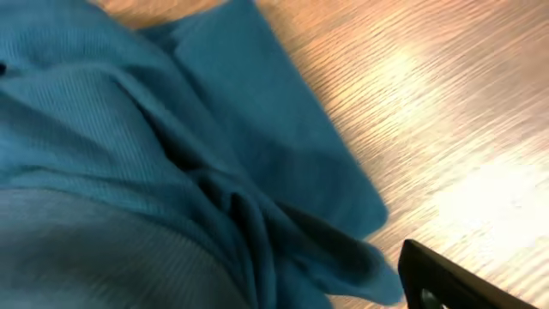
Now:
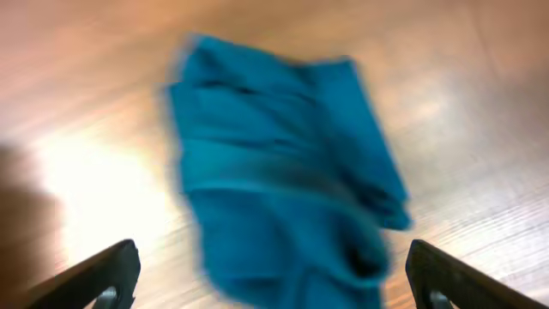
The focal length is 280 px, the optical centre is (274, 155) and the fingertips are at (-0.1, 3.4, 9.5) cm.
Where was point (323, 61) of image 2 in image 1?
[201, 10]
